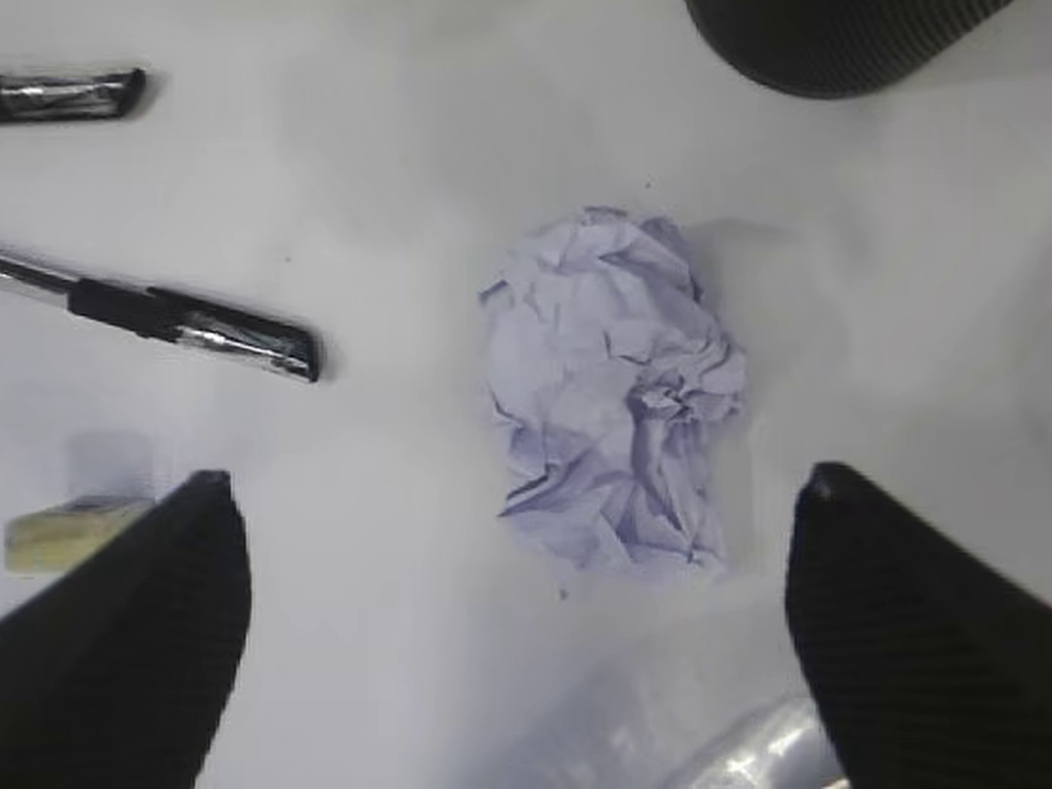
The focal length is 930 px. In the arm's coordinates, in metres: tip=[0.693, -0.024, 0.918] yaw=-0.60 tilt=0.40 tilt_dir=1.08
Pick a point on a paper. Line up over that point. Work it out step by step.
Paper: at (619, 392)
Spot straight below the gripper: (523, 399)
Error right in the image ≈ 0.021 m
Error up in the image ≈ 0.002 m
Image right, in the arm's axes = (cos(yaw), sin(yaw)) = (cos(-0.60), sin(-0.60)) = (0.825, -0.565)
Image up, in the arm's axes = (-sin(yaw), cos(yaw)) = (0.565, 0.825)
Move = error right × image right + error up × image up = 0.021 × (0.825, -0.565) + 0.002 × (0.565, 0.825) = (0.018, -0.010) m
Goal = tip + move = (0.693, -0.024) + (0.018, -0.010) = (0.711, -0.034) m
Distance to move = √(0.018² + (-0.010)²) = 0.021 m
Lined up to begin with (within 0.02 m)? 0.021 ≥ 0.02, so no
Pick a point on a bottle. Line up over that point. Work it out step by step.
Bottle: at (765, 752)
Spot straight below the gripper: (523, 399)
Error right in the image ≈ 0.061 m
Error up in the image ≈ -0.095 m
Image right, in the arm's axes = (cos(yaw), sin(yaw)) = (cos(-0.60), sin(-0.60)) = (0.825, -0.565)
Image up, in the arm's axes = (-sin(yaw), cos(yaw)) = (0.565, 0.825)
Move = error right × image right + error up × image up = 0.061 × (0.825, -0.565) + (-0.095) × (0.565, 0.825) = (-0.003, -0.113) m
Goal = tip + move = (0.693, -0.024) + (-0.003, -0.113) = (0.690, -0.137) m
Distance to move = √((-0.003)² + (-0.113)²) = 0.113 m
Lined up to begin with (within 0.02 m)? 0.113 ≥ 0.02, so no
